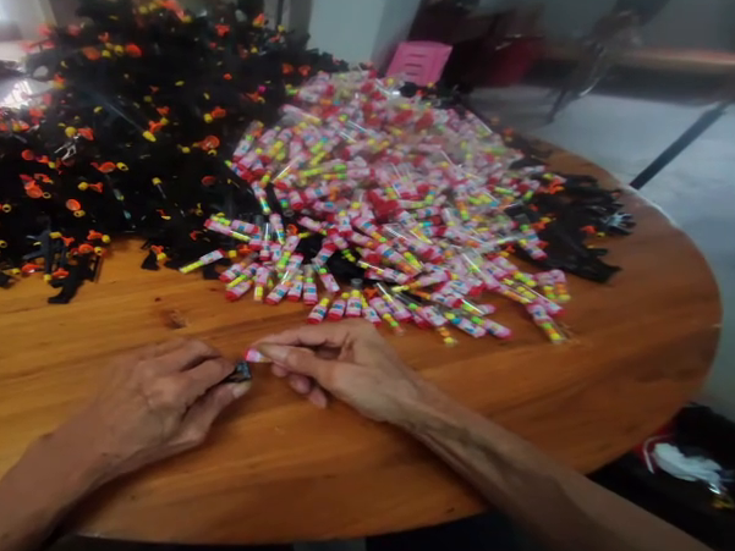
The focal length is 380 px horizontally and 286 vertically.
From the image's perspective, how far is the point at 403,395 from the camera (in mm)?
259

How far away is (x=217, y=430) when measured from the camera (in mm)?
266

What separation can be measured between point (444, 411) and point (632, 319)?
0.981ft

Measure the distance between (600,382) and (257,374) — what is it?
0.932ft

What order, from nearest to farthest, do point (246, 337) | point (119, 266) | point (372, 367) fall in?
point (372, 367)
point (246, 337)
point (119, 266)

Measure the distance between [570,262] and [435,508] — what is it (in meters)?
0.382

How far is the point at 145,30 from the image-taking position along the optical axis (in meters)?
0.370

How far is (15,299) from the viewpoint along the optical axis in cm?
29.9

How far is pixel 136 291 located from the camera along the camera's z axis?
349mm

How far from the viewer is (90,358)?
27.4 centimetres

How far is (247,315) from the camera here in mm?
357

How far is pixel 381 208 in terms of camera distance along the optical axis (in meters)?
0.435

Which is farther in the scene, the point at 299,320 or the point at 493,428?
the point at 299,320

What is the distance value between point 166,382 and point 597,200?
70.3cm

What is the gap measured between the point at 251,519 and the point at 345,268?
0.295 m

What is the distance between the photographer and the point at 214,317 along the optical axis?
0.347 m

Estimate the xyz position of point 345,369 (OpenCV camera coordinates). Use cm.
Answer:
(-1.5, 8.0, 25.4)

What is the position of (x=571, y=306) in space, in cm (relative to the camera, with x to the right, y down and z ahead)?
(19.2, 4.3, 47.9)

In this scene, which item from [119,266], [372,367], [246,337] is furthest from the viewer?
[119,266]

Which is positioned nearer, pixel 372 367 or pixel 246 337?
pixel 372 367

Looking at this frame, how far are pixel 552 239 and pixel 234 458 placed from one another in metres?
0.478

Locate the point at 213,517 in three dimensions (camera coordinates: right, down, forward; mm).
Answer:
(-93, 205, 218)
